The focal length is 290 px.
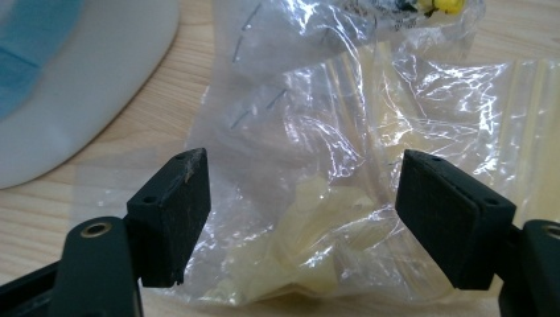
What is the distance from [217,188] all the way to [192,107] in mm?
60

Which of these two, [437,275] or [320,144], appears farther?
[320,144]

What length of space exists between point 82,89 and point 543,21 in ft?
0.99

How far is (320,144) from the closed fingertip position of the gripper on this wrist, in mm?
32

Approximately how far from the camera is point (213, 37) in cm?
19.5

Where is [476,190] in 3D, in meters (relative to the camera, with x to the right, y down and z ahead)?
(0.049, 0.008, 0.070)

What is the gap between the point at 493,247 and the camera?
6.6cm

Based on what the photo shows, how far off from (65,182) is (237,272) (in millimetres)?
99

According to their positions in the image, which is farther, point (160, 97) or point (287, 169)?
point (160, 97)

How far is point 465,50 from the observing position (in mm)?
187

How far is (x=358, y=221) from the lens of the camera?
10.1cm

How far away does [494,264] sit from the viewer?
2.66 inches

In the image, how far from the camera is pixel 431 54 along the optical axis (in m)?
0.18

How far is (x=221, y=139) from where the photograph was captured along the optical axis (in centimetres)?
15.3

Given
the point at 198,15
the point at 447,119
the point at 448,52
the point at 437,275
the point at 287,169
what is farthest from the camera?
the point at 198,15

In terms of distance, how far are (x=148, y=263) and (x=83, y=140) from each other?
0.357ft

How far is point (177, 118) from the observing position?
0.16 metres

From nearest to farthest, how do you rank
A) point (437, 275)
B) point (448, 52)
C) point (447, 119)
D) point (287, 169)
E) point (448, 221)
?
point (448, 221), point (437, 275), point (287, 169), point (447, 119), point (448, 52)

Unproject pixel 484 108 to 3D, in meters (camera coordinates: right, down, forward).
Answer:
(0.116, -0.028, 0.162)

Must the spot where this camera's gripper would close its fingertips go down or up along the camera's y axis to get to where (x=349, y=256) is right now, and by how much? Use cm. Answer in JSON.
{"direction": "down", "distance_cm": 3.2}

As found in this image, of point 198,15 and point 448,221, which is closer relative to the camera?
point 448,221

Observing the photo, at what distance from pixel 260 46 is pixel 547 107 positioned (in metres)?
0.17

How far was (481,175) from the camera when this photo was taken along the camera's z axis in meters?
0.13

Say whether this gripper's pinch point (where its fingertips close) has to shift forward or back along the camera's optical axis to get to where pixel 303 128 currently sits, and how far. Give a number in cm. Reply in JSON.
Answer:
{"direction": "forward", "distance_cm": 3.3}

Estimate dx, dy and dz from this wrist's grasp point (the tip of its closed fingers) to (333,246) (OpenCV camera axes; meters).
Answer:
(0.012, 0.028, 0.001)

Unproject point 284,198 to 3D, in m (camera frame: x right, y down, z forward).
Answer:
(0.002, 0.017, 0.119)

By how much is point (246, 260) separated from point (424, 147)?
0.333ft
